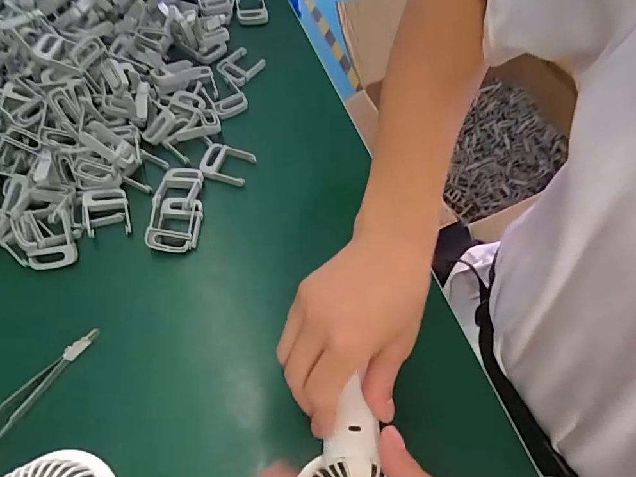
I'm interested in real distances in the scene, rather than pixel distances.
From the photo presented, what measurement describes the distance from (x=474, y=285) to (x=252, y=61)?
37.2 cm

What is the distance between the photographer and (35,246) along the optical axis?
0.326 metres

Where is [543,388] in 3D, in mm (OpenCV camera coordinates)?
(166, 111, 316)

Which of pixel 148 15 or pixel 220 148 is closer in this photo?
pixel 220 148

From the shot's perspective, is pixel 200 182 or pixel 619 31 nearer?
pixel 619 31

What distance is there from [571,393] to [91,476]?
0.335 meters

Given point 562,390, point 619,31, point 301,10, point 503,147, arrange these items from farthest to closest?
point 301,10 → point 503,147 → point 562,390 → point 619,31

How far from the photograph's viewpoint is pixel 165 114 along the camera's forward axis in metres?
0.403

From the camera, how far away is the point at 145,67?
16.81 inches

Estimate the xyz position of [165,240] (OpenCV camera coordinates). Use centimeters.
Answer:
(-13.8, 0.2, 35.0)

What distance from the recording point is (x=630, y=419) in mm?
263

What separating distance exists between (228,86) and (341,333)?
0.335 metres

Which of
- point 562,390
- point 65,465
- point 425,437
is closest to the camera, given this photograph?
point 65,465

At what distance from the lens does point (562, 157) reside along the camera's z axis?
51.26 inches

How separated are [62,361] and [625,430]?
39.3 cm

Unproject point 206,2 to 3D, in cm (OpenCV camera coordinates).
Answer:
(-14.3, -30.0, 49.7)

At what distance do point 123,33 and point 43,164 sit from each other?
0.187 meters

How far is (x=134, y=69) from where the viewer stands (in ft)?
1.396

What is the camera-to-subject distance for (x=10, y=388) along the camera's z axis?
372mm

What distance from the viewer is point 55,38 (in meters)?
0.395

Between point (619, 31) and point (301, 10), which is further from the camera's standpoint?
point (301, 10)

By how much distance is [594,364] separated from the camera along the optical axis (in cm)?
26.9
